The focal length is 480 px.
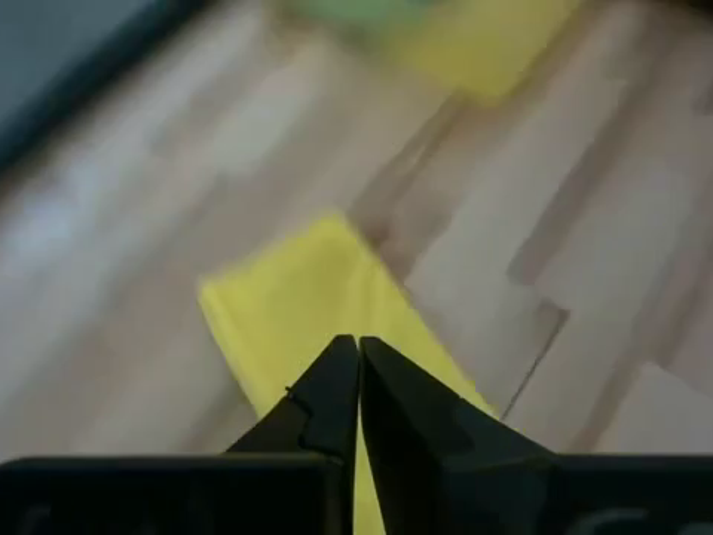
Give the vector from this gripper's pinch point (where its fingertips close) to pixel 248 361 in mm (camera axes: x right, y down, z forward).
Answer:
(-60, 32, 151)

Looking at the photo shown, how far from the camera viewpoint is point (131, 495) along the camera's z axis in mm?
34

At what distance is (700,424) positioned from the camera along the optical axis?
10.42 inches

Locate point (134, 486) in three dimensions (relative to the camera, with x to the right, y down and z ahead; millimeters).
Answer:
(-16, 16, 33)

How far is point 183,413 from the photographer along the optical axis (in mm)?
263

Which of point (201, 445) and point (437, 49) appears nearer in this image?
point (201, 445)

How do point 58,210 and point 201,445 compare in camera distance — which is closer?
point 201,445

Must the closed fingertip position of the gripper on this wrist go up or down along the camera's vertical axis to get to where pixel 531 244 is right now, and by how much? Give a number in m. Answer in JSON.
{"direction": "up", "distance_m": 0.034}

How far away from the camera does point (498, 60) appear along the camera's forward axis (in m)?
0.374

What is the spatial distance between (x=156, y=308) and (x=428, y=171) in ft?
0.657

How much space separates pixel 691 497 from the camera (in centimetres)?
3.7

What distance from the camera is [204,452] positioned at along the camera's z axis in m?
0.255

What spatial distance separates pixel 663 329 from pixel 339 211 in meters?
0.201

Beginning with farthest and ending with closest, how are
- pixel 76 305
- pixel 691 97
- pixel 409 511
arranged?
pixel 691 97, pixel 76 305, pixel 409 511

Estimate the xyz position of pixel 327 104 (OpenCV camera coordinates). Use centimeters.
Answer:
(-2.2, -12.1, 36.0)

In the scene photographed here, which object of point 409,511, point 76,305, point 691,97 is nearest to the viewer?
point 409,511

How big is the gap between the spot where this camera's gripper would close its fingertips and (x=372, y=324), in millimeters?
163

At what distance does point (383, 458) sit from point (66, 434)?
253mm

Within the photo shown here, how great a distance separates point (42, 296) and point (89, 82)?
0.187 m

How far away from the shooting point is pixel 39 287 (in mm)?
296

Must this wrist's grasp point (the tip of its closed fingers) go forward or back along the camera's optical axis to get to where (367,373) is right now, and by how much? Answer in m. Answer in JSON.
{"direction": "back", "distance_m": 0.022}

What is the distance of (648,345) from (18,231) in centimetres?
40.5

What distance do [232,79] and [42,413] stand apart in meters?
0.272

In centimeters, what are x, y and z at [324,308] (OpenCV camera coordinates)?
(-1.9, 2.3, 27.4)

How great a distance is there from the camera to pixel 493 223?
316mm

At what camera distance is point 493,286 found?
0.977 feet

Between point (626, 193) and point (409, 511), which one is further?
point (626, 193)
